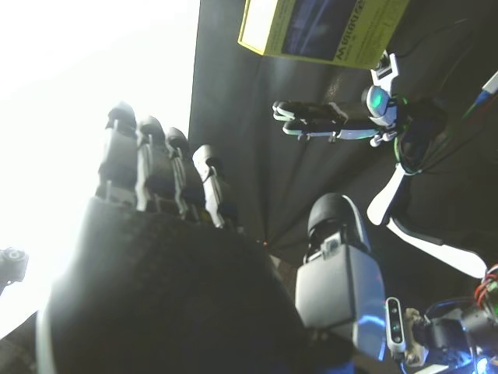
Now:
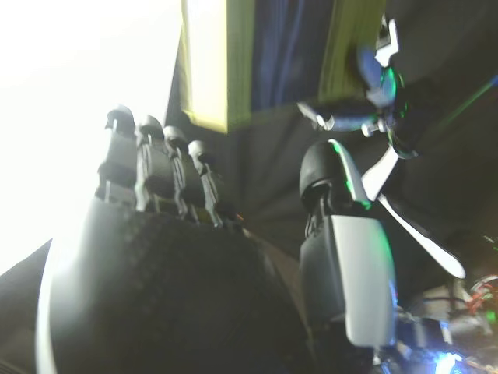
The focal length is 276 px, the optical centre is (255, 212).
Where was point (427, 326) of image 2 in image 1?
[447, 326]
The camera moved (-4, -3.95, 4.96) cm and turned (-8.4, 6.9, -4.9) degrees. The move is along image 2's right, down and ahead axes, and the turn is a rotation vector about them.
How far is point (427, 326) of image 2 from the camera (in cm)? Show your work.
Match in image 1: (447, 326)
Lens distortion: too large to triangulate
Depth by eye ~ 39.4 cm
